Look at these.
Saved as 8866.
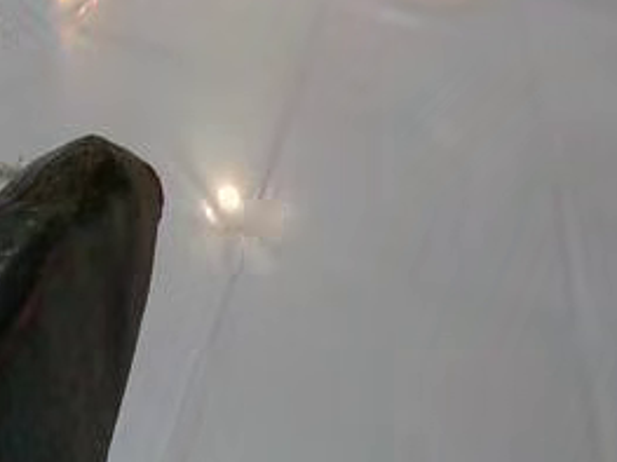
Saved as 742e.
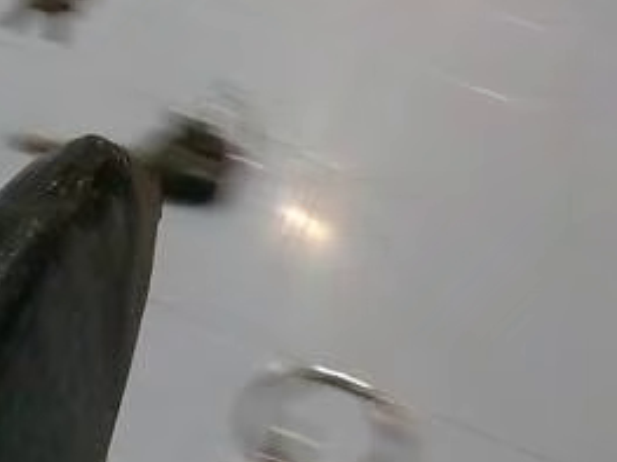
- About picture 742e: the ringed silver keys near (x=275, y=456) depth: 0.267 m
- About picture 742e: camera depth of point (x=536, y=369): 0.314 m
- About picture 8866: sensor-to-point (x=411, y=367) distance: 0.292 m
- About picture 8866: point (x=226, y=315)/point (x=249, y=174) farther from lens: point (x=249, y=174)
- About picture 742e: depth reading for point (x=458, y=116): 0.453 m
